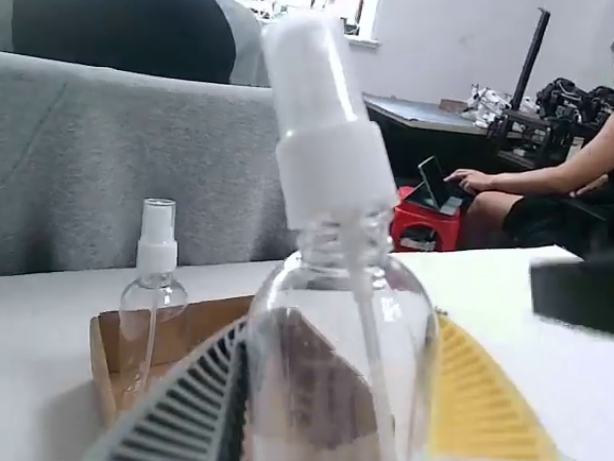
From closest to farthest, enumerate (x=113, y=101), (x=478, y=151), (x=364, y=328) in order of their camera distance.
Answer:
(x=364, y=328) → (x=113, y=101) → (x=478, y=151)

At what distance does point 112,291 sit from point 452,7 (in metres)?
2.119

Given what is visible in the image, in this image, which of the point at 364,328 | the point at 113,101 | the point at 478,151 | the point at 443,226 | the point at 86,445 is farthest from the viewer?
the point at 478,151

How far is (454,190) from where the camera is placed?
1.632m

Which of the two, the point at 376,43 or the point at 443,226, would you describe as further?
the point at 376,43

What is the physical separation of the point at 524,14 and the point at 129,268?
2334 mm

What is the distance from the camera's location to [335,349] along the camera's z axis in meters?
0.097

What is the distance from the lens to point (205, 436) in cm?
8.3

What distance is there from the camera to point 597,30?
2313 mm

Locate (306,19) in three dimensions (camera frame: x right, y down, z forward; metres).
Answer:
(0.000, -0.046, 0.105)

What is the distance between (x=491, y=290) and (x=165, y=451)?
53.4cm

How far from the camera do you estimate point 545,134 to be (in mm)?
1561

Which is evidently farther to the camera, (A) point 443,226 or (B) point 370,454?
(A) point 443,226

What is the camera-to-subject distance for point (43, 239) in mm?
446

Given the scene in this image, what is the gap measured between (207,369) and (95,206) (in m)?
0.389

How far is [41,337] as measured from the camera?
0.385m

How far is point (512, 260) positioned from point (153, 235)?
514mm

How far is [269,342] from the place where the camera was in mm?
103

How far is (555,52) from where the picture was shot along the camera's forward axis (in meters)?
2.306

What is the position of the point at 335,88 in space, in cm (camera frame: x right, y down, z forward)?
(0.6, -3.0, 10.1)

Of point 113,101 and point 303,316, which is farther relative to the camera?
point 113,101

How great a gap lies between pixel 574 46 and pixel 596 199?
1.346 meters

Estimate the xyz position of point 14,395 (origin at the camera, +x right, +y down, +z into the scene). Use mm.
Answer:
(-197, 111, 331)
